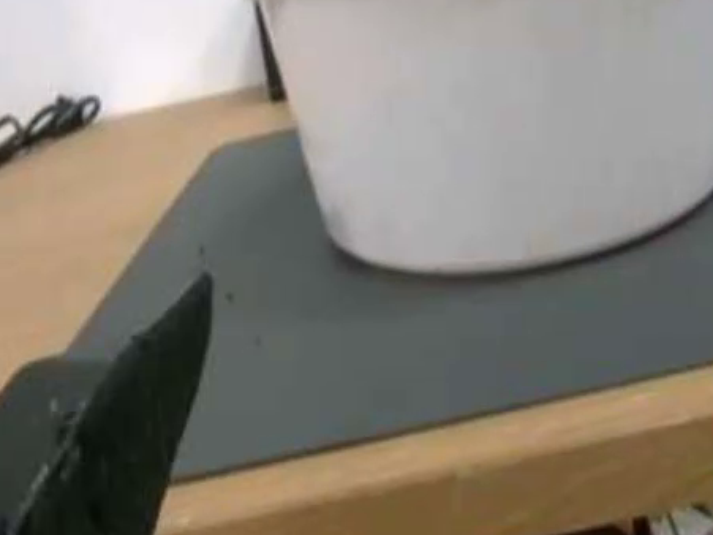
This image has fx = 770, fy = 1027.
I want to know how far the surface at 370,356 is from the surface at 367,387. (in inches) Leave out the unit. 0.7
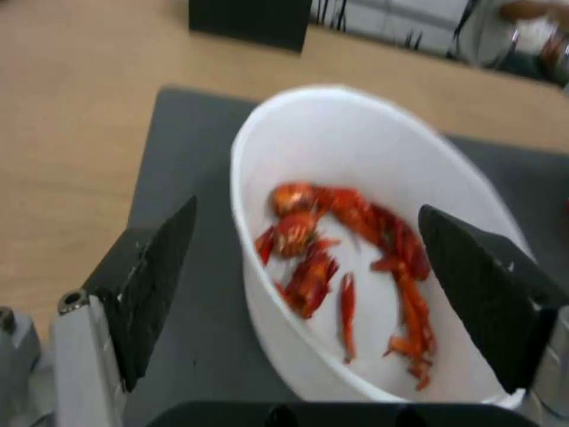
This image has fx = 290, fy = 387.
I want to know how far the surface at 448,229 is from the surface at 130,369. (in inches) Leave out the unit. 4.3
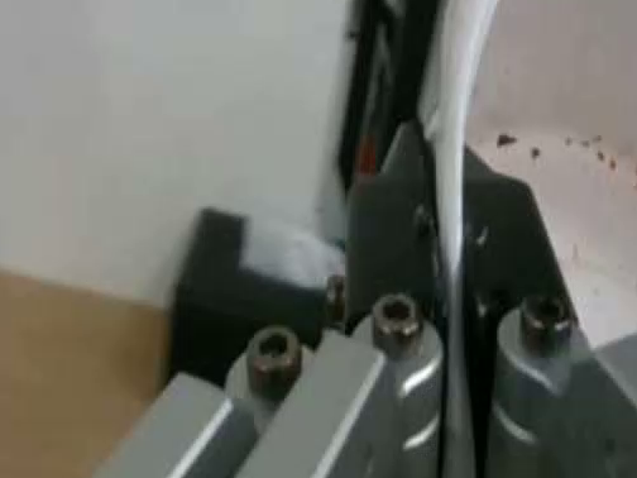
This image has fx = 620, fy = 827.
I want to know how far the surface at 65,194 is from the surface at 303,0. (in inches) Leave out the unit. 10.6
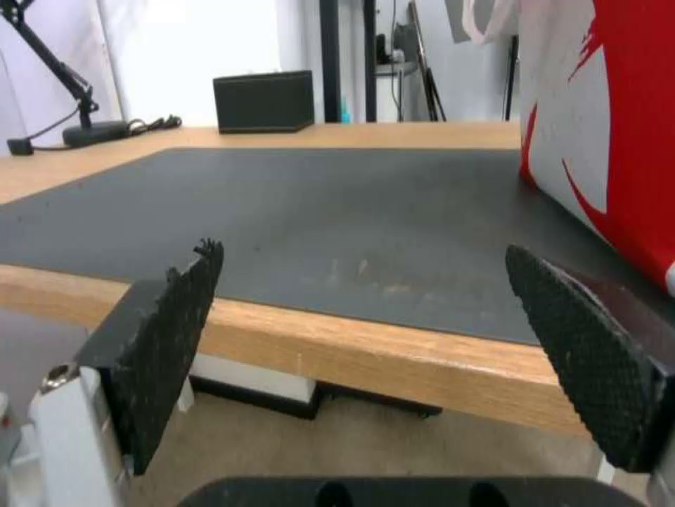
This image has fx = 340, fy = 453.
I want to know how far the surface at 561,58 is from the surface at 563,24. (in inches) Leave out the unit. 0.6
